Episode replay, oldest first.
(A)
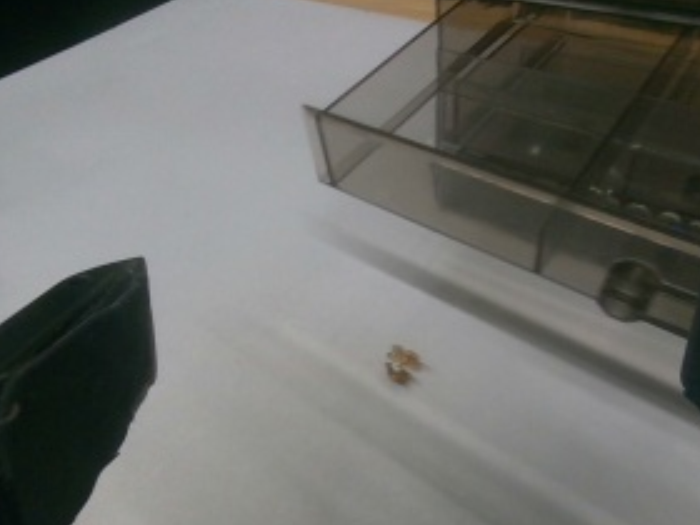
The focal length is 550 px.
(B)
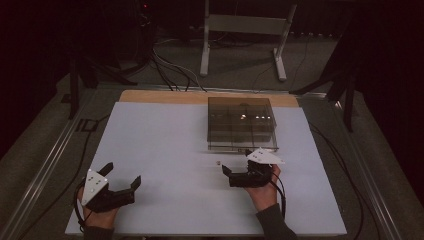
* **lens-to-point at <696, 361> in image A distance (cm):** 8.6
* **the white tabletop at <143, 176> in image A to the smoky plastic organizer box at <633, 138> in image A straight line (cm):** 26.1
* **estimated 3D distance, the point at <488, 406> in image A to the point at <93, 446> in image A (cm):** 15.1
